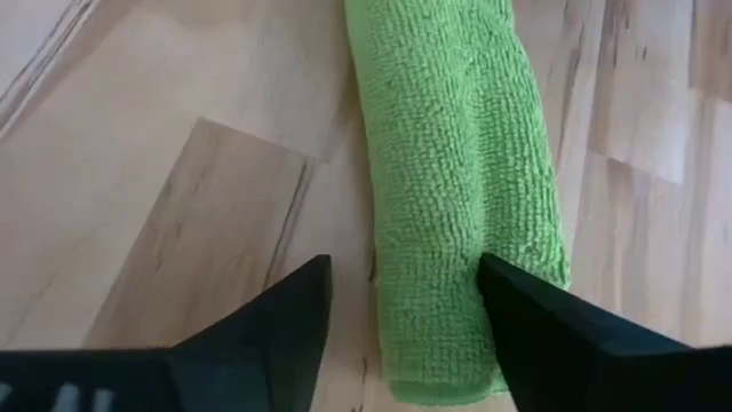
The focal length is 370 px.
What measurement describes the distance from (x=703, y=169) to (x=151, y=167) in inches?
7.45

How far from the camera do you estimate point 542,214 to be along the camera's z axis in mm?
98

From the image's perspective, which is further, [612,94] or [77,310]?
[612,94]

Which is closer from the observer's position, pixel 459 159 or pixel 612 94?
pixel 459 159

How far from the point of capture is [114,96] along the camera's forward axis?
3.94 inches

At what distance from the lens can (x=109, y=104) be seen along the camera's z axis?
0.099 meters

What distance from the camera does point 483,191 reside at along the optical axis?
0.329 feet

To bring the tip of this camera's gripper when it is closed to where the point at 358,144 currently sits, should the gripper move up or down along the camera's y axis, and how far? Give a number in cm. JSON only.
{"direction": "up", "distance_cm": 3.7}

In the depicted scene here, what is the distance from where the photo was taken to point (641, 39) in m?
0.148

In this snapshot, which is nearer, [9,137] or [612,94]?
[9,137]

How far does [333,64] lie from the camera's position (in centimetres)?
12.0

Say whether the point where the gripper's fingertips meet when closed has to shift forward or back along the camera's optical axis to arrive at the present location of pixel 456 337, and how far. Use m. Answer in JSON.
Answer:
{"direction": "back", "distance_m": 0.021}

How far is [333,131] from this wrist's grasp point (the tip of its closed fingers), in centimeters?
4.8

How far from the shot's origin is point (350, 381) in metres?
0.095

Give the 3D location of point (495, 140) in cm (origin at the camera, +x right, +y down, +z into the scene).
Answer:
(3.5, -1.9, 10.4)

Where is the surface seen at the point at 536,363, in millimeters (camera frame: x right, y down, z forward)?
(33, 31, 74)

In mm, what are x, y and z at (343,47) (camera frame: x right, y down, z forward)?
(-9, -53, 122)

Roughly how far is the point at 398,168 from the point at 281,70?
0.164 feet

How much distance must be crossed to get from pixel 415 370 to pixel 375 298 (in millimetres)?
21

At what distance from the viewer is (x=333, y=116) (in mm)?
115

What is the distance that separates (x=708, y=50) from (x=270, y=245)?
0.194m

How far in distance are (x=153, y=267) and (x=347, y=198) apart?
0.053 m

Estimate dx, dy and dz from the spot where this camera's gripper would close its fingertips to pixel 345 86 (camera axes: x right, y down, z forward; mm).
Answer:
(-19, -57, 10)

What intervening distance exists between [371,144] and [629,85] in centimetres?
11.0

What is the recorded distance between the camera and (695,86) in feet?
0.487
